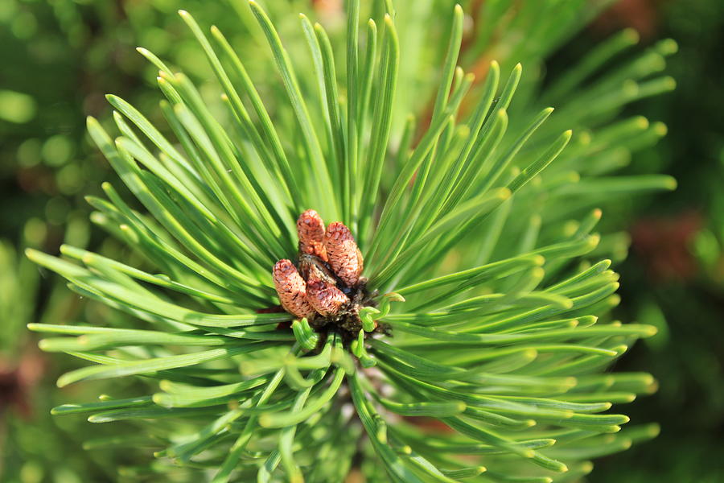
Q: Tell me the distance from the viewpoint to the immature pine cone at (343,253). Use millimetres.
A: Around 140 millimetres.
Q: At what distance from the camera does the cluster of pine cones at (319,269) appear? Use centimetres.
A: Around 14.2 centimetres.
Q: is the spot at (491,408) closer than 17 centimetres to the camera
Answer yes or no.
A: Yes.
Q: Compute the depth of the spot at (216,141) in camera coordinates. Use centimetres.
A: Around 12.8 centimetres.
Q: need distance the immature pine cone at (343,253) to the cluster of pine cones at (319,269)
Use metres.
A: Around 0.005 metres.
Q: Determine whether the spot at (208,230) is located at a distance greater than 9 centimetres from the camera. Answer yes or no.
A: Yes.
